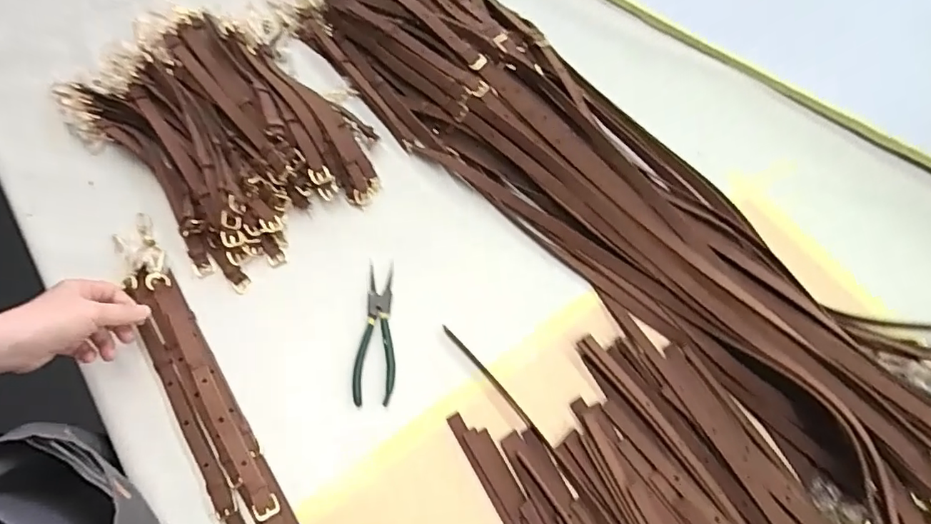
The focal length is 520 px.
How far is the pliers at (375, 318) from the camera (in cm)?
60.2
